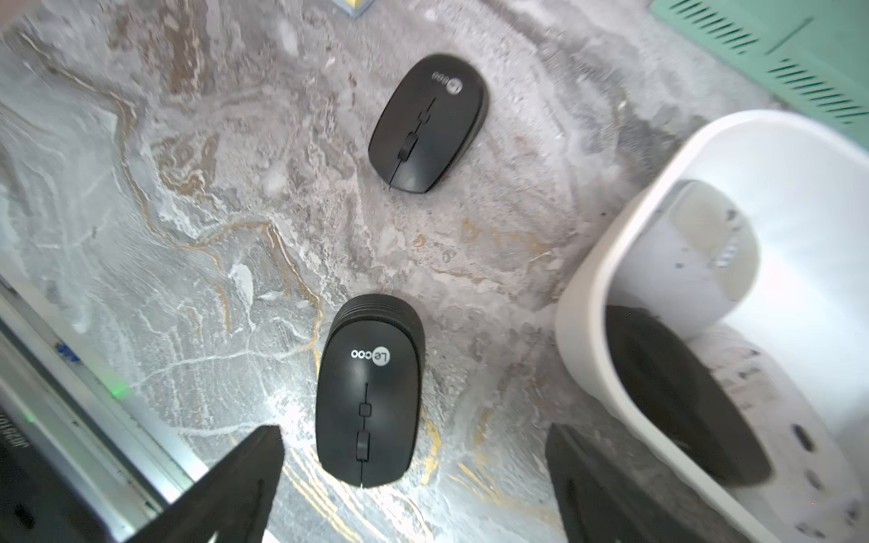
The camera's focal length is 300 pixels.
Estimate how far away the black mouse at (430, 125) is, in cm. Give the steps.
Physical size ≈ 5.9 cm
Endpoints: (390, 98), (465, 149)
Size in the image = sqrt((465 - 390)^2 + (149 - 98)^2) = 91 px
Depth = focal length * physical size / size in the image = 300 * 5.9 / 91 = 19.5 cm
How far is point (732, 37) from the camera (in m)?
0.225
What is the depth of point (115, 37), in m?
0.239
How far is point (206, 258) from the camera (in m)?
0.204
